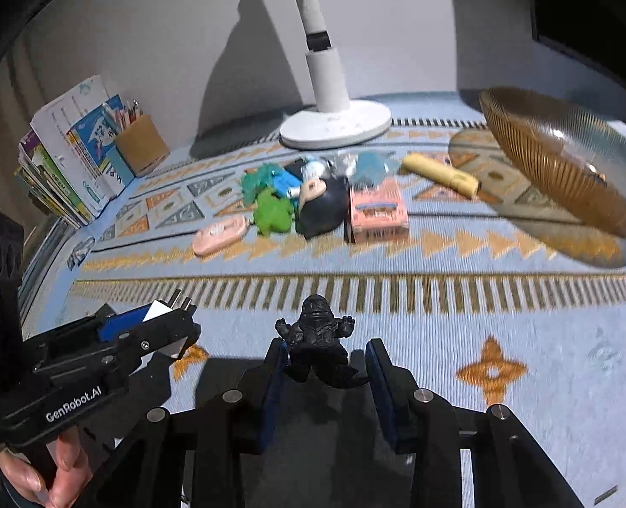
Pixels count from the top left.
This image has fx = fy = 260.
Can you tell if the pink box located at column 379, row 212 is more than 8 cm away from the camera?

yes

Tell me: the yellow tube located at column 442, row 175 or the black monster figurine located at column 317, row 339, which is nearer the camera? Reply in plain English.

The black monster figurine.

Does the gap between the lens and point column 386, row 467 exceed 20 cm?

no

Not the pixel distance, the real one: how far is the black monster figurine located at column 317, row 339 from the yellow tube located at column 442, row 175? Reply in plain English.

Approximately 18.9 cm.

Depth to point column 132, row 359, please. Reply in plain English.

The depth is 10.2 cm.

Which is further off, point column 376, row 303 or point column 120, row 287? Reply in plain English.

Probably point column 120, row 287.

What's farther from the viewpoint: point column 346, row 80 or point column 154, row 370? Reply in plain English.

The farther one is point column 346, row 80.

How far is point column 423, row 262 to point column 132, row 359? Reply in plain English.

That's roughly 18.6 cm.

